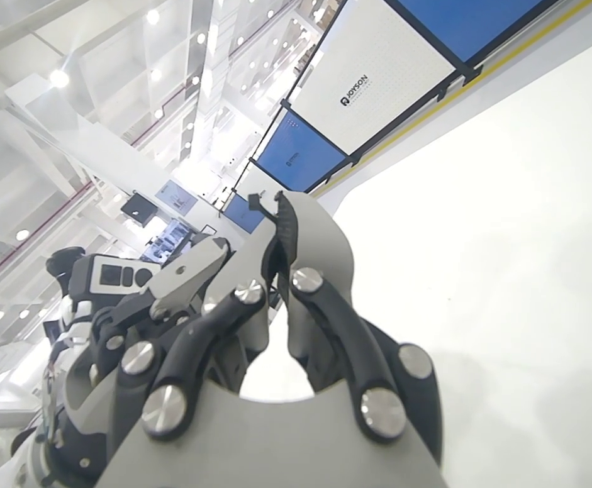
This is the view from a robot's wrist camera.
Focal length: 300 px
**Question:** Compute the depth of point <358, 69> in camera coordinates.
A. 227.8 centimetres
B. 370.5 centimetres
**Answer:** A.

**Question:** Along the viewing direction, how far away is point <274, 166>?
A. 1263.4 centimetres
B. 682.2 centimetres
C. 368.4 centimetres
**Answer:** C.

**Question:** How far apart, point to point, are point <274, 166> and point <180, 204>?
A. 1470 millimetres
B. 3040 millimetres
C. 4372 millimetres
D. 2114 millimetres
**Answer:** D.

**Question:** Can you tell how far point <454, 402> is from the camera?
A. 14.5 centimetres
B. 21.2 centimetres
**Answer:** B.

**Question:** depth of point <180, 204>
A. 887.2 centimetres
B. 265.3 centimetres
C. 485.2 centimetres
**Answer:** C.

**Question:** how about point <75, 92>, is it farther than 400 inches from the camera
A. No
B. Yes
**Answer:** A.

